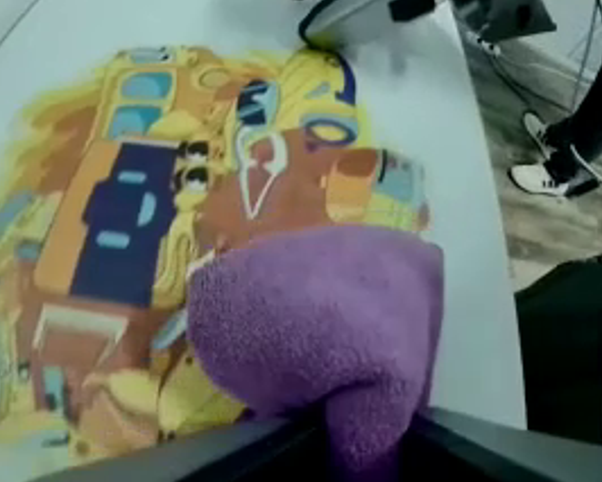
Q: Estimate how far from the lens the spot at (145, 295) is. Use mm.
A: about 126 millimeters
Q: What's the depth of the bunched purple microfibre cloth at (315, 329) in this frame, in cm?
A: about 9.2 centimeters
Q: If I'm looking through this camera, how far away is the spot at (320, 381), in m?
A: about 0.089 meters
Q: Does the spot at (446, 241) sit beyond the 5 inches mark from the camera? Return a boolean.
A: true
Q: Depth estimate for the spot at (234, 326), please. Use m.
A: about 0.099 meters
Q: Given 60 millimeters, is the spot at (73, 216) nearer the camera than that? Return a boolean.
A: false
